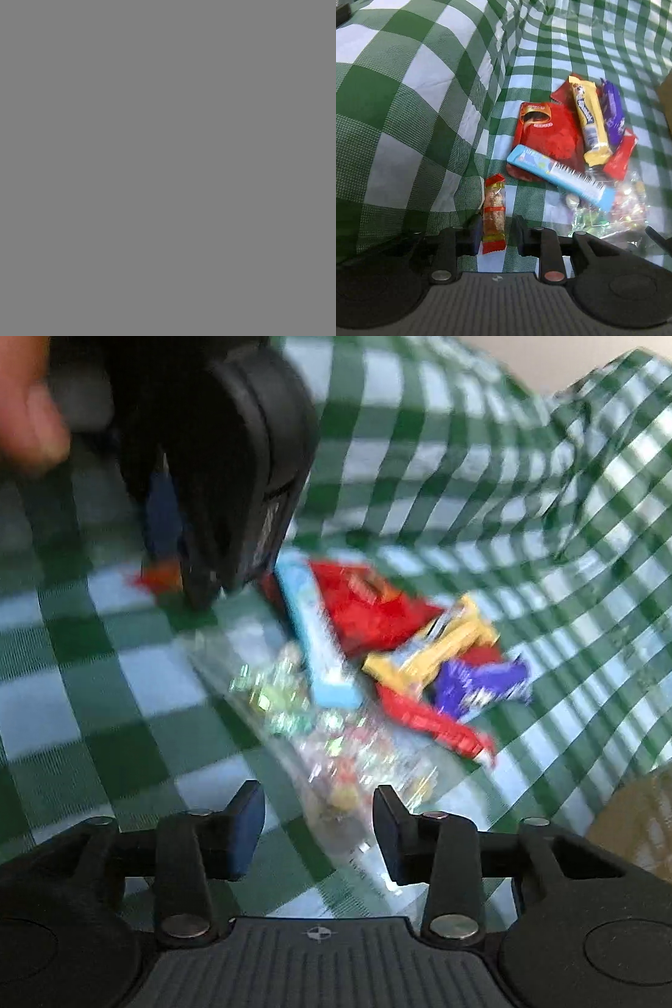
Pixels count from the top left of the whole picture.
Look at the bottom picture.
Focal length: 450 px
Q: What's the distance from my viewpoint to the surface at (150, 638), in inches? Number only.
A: 7.7
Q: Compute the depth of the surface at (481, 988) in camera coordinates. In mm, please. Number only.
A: 41
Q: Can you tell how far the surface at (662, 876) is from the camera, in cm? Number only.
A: 15.4
